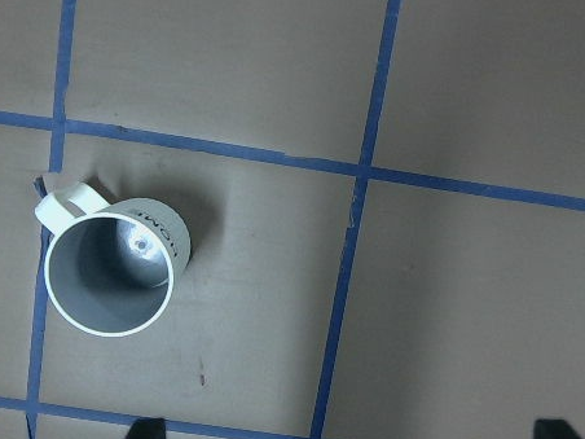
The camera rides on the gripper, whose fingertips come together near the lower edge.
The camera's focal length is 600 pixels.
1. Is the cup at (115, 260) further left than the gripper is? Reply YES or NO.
YES
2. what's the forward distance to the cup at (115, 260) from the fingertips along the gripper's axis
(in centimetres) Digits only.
32.4
